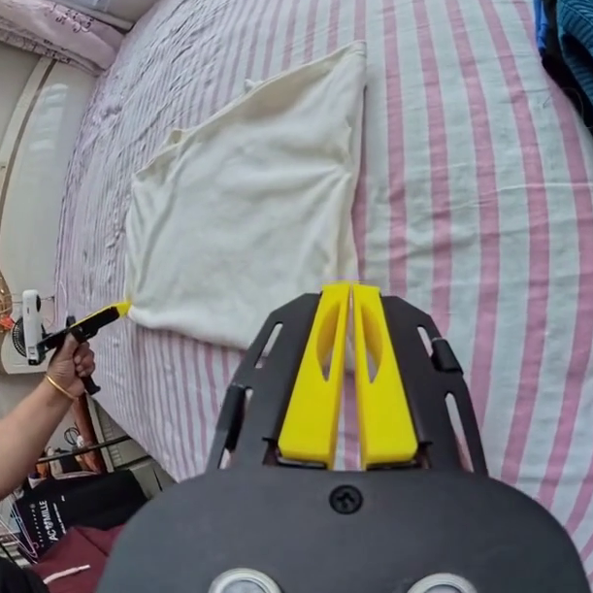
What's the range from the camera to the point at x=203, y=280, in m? 0.323 metres
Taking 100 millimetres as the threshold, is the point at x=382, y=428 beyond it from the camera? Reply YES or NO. NO
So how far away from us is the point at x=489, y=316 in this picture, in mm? 147 millimetres
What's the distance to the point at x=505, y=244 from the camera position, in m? 0.138 metres
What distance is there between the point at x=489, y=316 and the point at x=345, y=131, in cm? 18.1 centimetres
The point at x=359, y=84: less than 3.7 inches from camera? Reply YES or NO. NO
